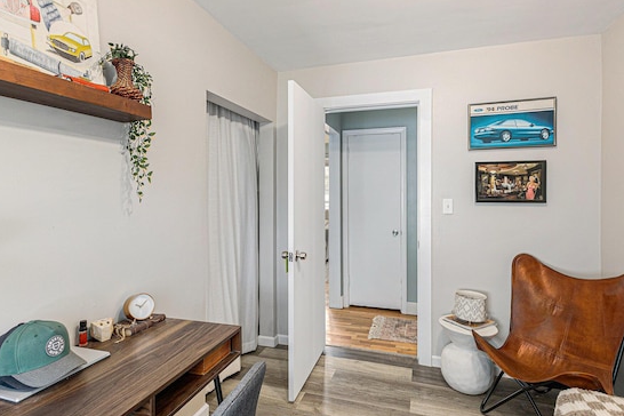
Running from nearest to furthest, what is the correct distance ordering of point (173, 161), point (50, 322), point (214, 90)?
point (50, 322), point (173, 161), point (214, 90)

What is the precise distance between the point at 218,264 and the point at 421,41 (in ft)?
6.98

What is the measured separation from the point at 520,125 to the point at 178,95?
2.27 meters

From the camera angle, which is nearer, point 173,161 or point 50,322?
point 50,322

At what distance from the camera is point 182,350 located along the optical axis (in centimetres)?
132

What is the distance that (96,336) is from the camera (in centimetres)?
137

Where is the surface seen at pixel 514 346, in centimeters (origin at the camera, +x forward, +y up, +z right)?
(229, -87, 128)

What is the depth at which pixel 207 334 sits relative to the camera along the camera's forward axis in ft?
4.82

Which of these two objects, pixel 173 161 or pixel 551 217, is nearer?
pixel 173 161

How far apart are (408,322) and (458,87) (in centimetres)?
242

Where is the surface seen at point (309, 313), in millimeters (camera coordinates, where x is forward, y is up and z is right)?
(2622, -759, -21)

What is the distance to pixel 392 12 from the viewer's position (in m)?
2.07

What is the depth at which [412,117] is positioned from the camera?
4.01 m

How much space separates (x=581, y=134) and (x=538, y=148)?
264mm

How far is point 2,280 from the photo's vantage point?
1.14m

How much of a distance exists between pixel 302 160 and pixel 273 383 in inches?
61.8

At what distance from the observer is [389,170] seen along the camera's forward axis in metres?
4.13

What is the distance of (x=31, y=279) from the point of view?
1.22m

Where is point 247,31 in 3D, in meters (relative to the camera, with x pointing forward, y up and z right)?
(2.33, 1.17, -0.43)

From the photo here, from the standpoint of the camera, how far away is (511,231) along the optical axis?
8.46ft

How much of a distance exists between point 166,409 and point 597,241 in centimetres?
273

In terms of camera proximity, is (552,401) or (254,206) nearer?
(552,401)

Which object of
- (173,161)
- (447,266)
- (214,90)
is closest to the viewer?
(173,161)
